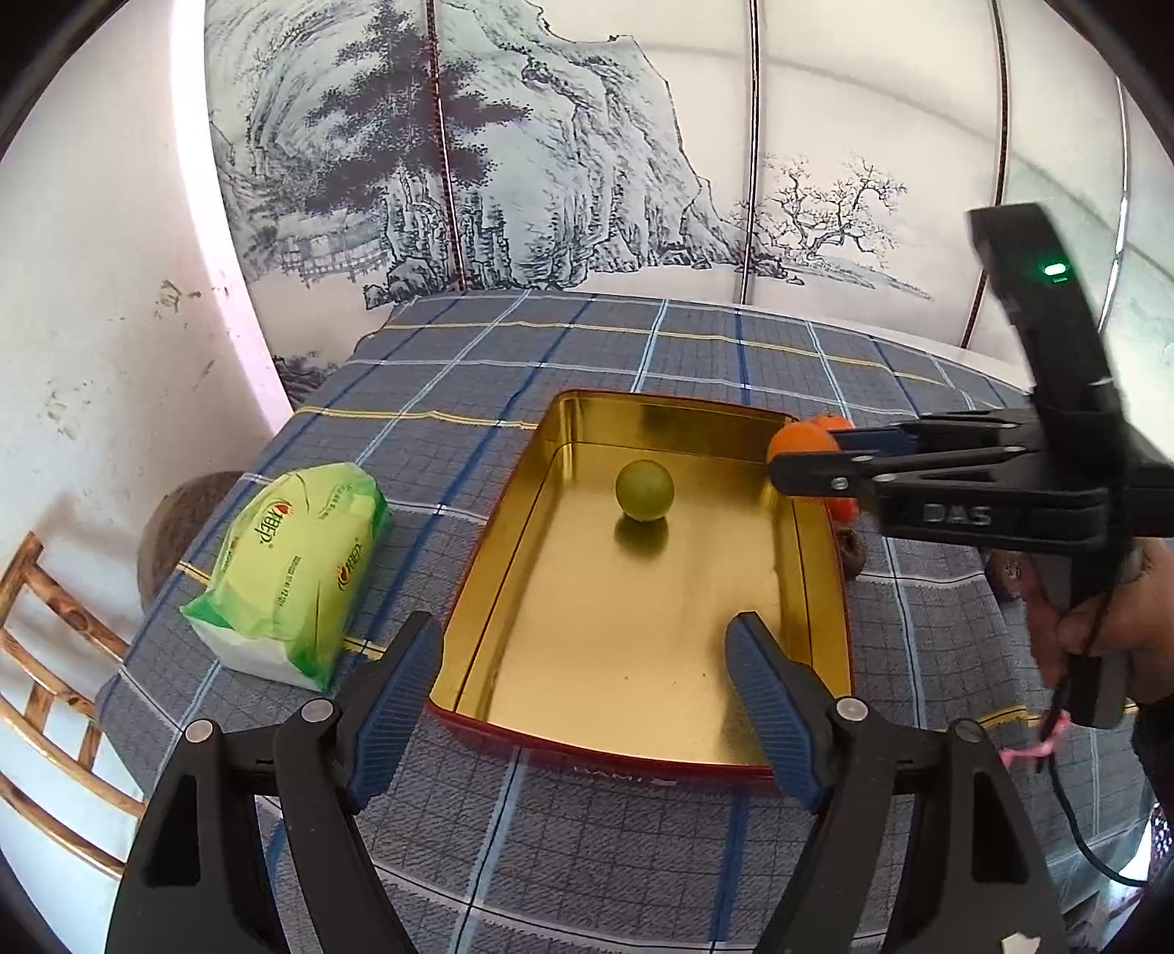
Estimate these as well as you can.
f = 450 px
> Which direction, right or left as seen in the image, should the green tomato at column 646, row 492 be nudged to get it closer to the green packet at column 275, row 607?
left
> In a depth image where larger numbers mean farther from the camera, which would have the larger value, the green packet at column 275, row 607 or the green tomato at column 646, row 492?
the green tomato
> Coming at the green packet at column 275, row 607 from the same side as the green tomato at column 646, row 492: is that the left or right in the camera image?
right
